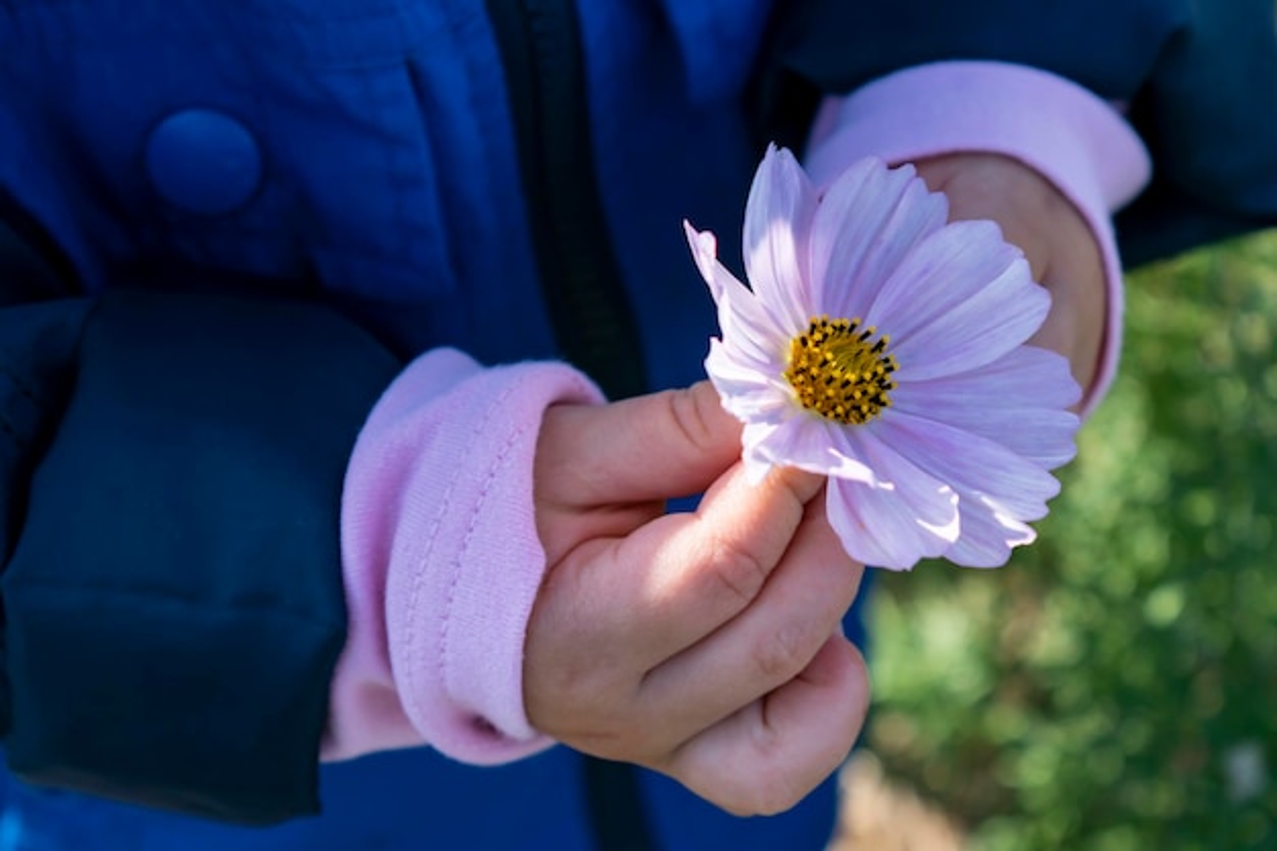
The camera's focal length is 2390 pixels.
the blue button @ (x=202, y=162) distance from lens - 42.5 centimetres
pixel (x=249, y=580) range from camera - 38.9 centimetres
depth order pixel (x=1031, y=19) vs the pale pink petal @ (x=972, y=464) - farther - pixel (x=1031, y=19)
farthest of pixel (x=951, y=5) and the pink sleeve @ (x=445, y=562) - pixel (x=951, y=5)
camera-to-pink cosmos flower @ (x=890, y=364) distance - 37.2 centimetres
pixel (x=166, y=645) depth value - 39.1 centimetres
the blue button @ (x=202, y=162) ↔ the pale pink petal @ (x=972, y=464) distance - 15.3 centimetres
